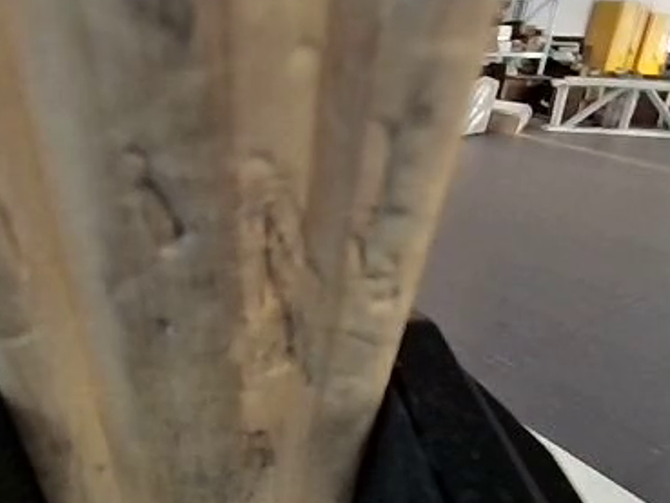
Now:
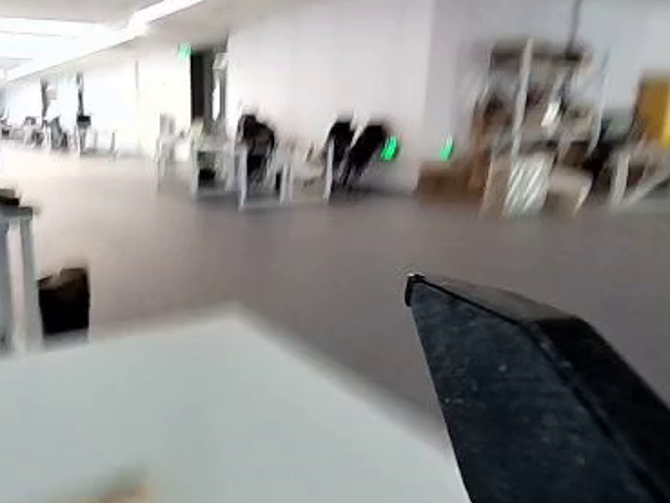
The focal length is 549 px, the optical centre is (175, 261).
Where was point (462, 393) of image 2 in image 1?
on the gripper
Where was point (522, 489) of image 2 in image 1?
on the gripper
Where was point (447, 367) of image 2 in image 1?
on the gripper
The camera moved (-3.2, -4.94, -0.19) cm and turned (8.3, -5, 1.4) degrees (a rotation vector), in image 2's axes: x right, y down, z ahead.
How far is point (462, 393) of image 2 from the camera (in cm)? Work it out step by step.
Match in image 1: it moves with the camera, so can't triangulate
Estimated depth ≈ 8.1 cm
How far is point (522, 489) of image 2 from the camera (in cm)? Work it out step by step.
Match in image 1: it moves with the camera, so can't triangulate
Estimated depth ≈ 6.7 cm
